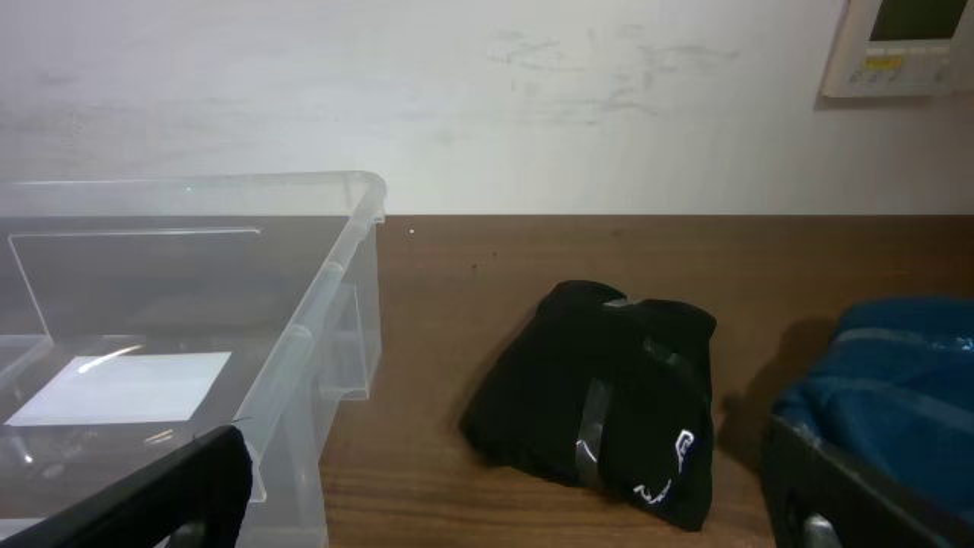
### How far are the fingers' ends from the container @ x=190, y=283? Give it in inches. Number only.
14.7

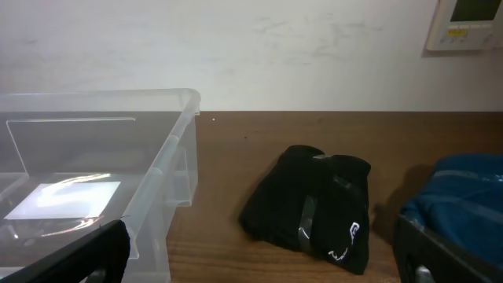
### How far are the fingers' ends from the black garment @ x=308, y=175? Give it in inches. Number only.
9.1

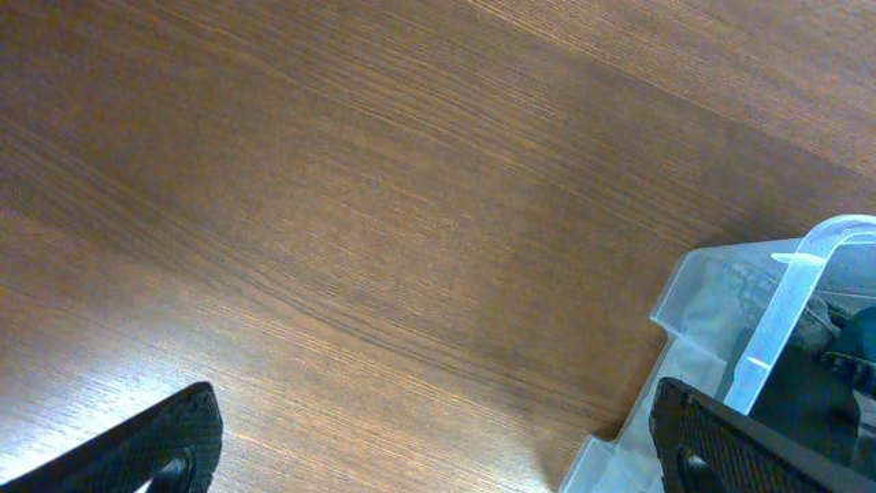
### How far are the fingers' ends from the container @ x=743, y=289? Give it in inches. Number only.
10.5

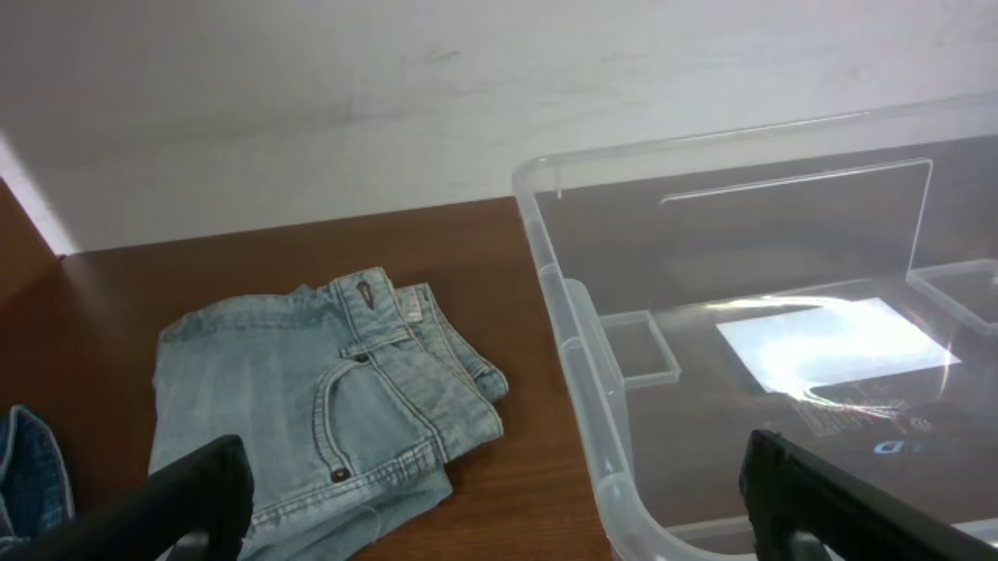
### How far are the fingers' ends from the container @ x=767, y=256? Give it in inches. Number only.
13.9

